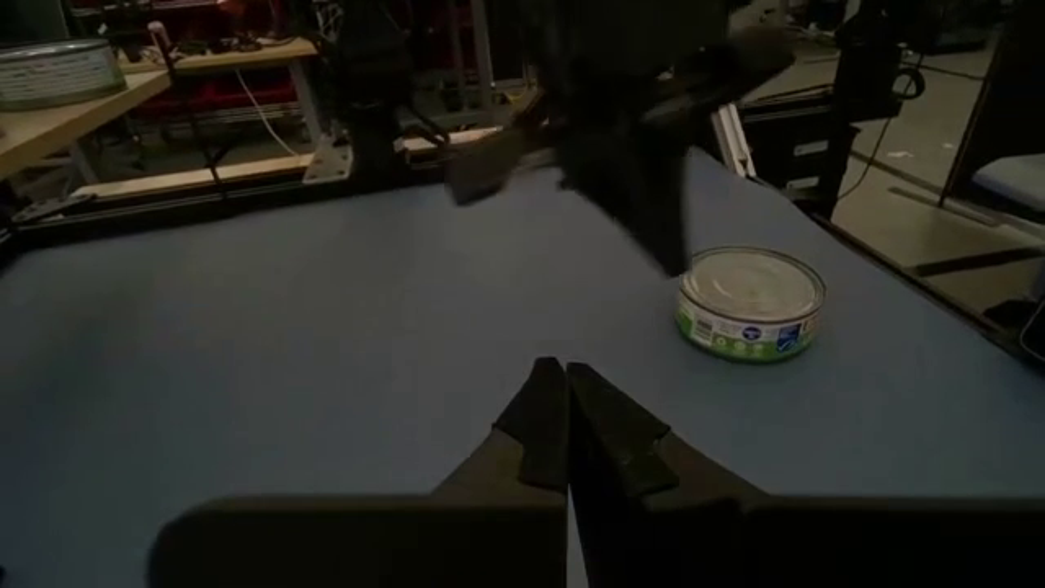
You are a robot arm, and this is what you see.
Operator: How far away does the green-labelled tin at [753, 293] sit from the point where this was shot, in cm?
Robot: 31.1 cm
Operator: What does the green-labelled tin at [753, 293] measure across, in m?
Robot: 0.077 m
